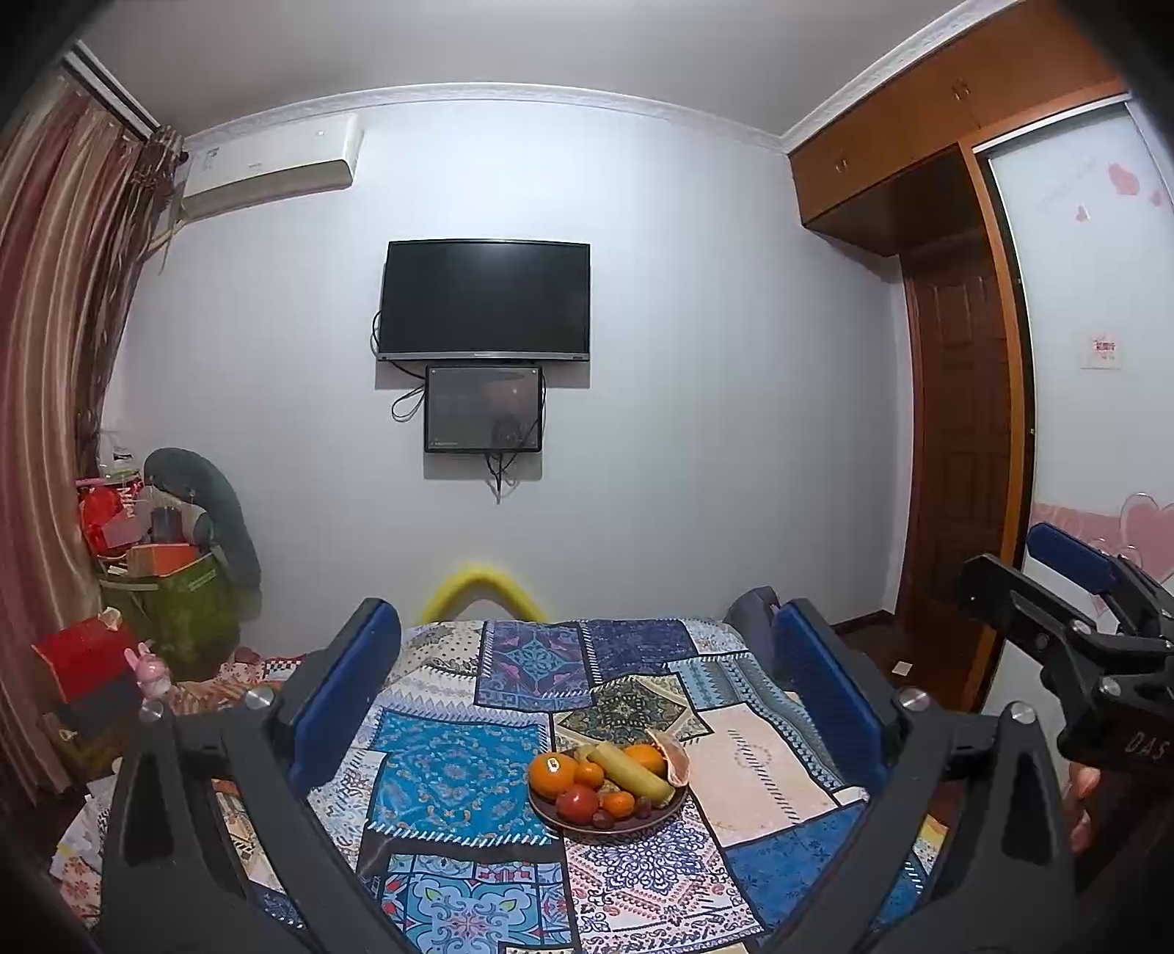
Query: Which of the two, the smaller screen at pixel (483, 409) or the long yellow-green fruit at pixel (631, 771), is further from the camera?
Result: The smaller screen lies farther out.
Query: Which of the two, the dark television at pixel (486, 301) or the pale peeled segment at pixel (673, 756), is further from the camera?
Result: The dark television lies farther out.
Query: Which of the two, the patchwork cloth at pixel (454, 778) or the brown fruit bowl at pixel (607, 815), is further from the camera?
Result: The patchwork cloth lies farther out.
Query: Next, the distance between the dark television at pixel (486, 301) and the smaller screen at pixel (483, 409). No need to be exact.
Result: Roughly 37cm in a straight line.
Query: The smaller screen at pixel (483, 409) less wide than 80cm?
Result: Yes.
